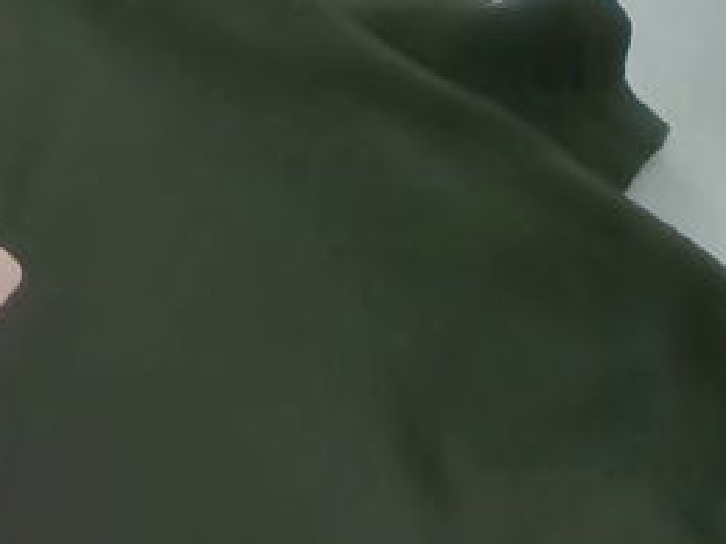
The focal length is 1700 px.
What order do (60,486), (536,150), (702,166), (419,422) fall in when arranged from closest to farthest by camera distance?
(60,486)
(419,422)
(536,150)
(702,166)

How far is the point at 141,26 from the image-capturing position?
0.430 m

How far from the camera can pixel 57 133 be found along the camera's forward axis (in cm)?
39.1

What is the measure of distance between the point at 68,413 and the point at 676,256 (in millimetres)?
171

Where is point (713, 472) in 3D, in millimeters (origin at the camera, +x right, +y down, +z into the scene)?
(86, 49, 421)

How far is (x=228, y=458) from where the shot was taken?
13.84 inches

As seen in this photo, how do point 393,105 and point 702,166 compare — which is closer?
point 393,105

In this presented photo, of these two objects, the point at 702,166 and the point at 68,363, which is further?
the point at 702,166

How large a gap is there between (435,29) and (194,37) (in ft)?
0.255

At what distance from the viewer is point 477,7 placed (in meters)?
0.490

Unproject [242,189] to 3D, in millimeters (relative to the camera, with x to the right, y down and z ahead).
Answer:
(-29, -20, 408)

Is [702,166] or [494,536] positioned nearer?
[494,536]

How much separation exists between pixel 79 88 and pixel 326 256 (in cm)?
7.0

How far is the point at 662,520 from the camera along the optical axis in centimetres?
40.3

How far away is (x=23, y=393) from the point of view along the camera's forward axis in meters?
0.337

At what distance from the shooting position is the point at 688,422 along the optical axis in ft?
1.398

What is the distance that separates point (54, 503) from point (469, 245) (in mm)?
141

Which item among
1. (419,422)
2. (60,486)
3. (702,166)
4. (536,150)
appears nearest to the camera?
(60,486)

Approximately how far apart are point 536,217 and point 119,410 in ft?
0.451

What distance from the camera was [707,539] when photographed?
1.331ft

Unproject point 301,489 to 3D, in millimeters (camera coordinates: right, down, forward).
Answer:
(-12, 44, 355)

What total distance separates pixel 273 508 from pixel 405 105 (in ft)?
0.440

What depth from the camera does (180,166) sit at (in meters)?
0.403
